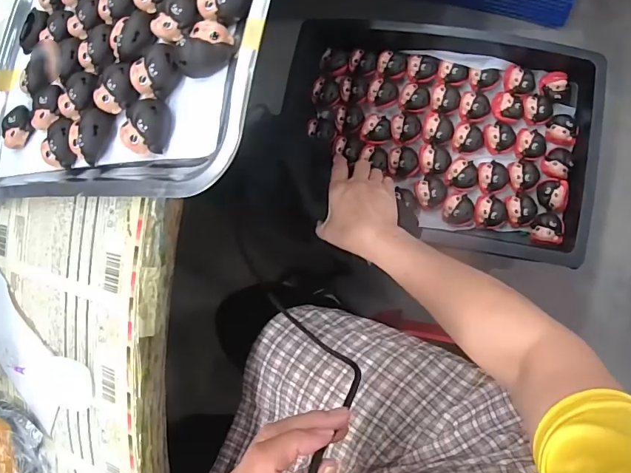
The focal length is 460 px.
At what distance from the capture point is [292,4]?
1.241m

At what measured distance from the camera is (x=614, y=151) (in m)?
0.896

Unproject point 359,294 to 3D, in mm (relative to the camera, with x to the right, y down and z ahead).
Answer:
(107, 141, 1109)

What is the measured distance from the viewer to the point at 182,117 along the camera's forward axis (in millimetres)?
331

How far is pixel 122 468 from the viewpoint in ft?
1.186

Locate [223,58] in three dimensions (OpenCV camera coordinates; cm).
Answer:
(-7.1, -12.7, 30.8)

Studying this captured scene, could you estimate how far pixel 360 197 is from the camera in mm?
524

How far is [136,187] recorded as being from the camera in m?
0.324

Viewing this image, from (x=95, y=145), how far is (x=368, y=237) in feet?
0.967

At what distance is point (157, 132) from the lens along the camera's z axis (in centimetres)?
32.3

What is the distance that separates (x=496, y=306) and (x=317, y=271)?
800 millimetres

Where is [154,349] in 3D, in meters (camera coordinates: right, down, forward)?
(-0.138, 0.089, 0.359)

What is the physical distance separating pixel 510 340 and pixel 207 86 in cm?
30.9

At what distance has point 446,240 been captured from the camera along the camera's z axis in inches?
26.16

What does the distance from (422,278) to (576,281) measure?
648 millimetres

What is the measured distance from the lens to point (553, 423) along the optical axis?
23.9 centimetres
